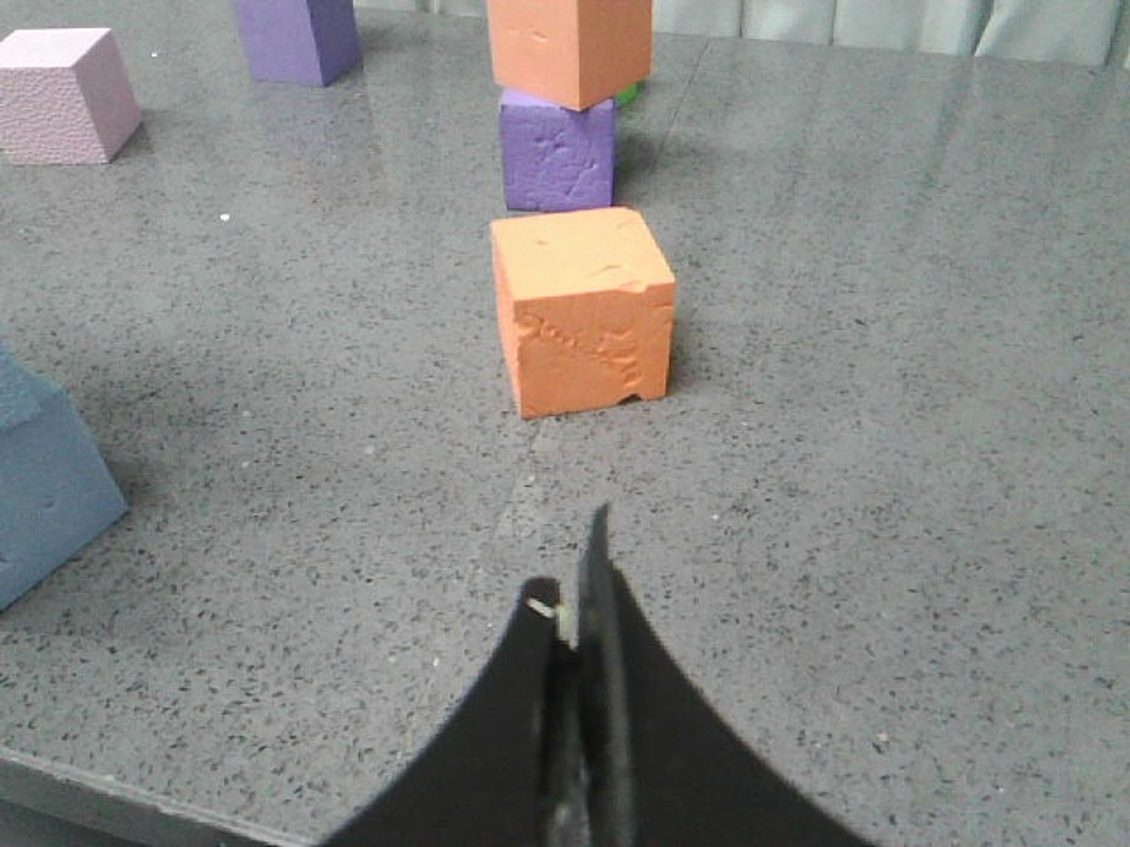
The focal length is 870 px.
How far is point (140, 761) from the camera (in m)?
0.252
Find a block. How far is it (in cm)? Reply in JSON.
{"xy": [583, 277], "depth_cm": 32.8}
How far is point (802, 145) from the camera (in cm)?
54.2
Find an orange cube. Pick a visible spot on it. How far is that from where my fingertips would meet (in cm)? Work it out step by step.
Where the fingertips would meet: at (581, 641), depth ~ 11.7 cm
Orange cube: at (571, 53), depth ~ 42.0 cm
Ahead = object depth - fingertip depth = 42.0 - 11.7 = 30.3 cm
Right of the fingertips ~ 0.3 cm
Down from the fingertips ~ -20.0 cm
Distance = sqrt(ahead**2 + right**2 + down**2) = sqrt(30.3**2 + 0.3**2 + (-20.0)**2) = 36.3 cm
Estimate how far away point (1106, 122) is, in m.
0.560
